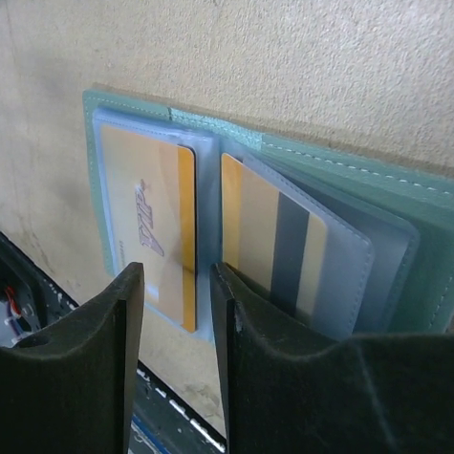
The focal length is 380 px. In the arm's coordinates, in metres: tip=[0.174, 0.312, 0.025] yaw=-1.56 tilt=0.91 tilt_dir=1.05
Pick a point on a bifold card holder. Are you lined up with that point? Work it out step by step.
Bifold card holder: at (357, 244)
Spot straight below the gripper: (187, 264)
Offset right in the picture ≈ 0.064 m
Offset up in the picture ≈ 0.038 m
Picture right, in the arm's axes = (cos(yaw), sin(yaw)) = (cos(-1.56), sin(-1.56)) = (0.011, -1.000)
Picture up, in the arm's axes = (-sin(yaw), cos(yaw)) = (1.000, 0.011)
Move = offset right · picture right + offset up · picture up = 0.064 · (0.011, -1.000) + 0.038 · (1.000, 0.011) = (0.039, -0.064) m
New position = tip + move = (0.174, 0.312) + (0.039, -0.064) = (0.213, 0.248) m
Length of the move = √(0.039² + (-0.064)²) = 0.075 m
Lined up (within 0.02 m)? 0.075 ≥ 0.02, so no
